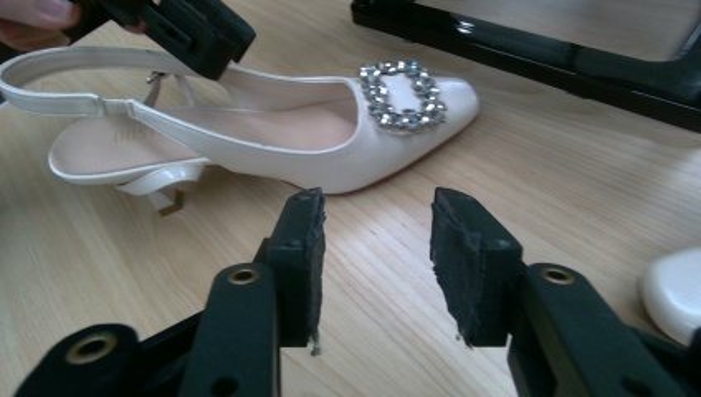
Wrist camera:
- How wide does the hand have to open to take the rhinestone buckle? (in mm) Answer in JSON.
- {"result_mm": 39}
